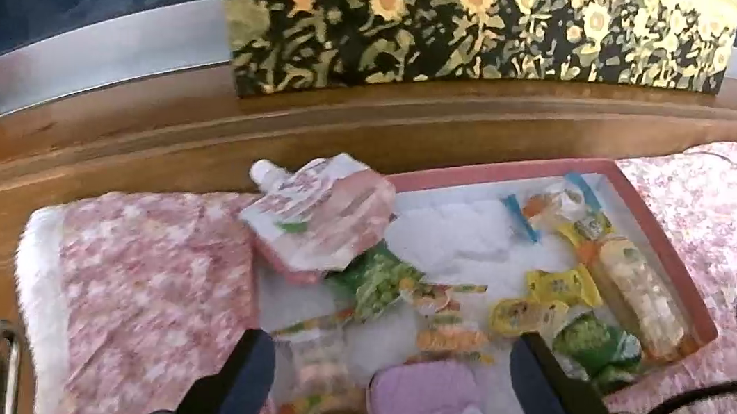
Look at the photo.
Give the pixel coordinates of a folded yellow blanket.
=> Not in this picture
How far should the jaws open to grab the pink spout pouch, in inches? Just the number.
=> 3.1
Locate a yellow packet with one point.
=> (557, 288)
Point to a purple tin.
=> (425, 408)
